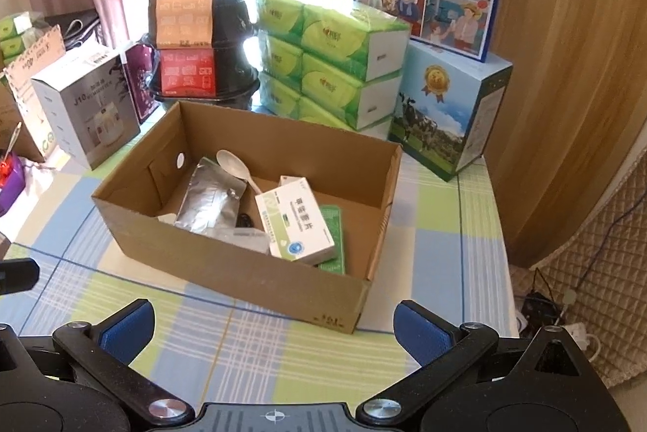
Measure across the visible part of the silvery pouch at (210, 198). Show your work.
Real size ≈ 8.0 cm
Edge pixels: (186, 190), (238, 209)
Apparent size = √((238 − 186)² + (209 − 190)²) = 55 px
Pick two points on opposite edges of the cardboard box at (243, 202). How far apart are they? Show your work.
Real size ≈ 24.2 cm
Edge pixels: (217, 291), (270, 116)
Apparent size = √((270 − 217)² + (291 − 116)²) = 183 px
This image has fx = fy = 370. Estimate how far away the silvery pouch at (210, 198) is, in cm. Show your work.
Distance = focal length × real size ÷ apparent size = 370 × 8.0 ÷ 55 = 53.8 cm
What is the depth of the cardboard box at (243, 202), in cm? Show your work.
Distance = focal length × real size ÷ apparent size = 370 × 24.2 ÷ 183 = 48.9 cm
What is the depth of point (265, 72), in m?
0.65
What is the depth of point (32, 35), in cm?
106.7
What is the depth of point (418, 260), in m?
0.48
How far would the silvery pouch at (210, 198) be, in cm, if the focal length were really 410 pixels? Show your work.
Distance = focal length × real size ÷ apparent size = 410 × 8.0 ÷ 55 = 59.6 cm
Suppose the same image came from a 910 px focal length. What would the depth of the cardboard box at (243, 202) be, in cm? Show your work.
Distance = focal length × real size ÷ apparent size = 910 × 24.2 ÷ 183 = 120.3 cm
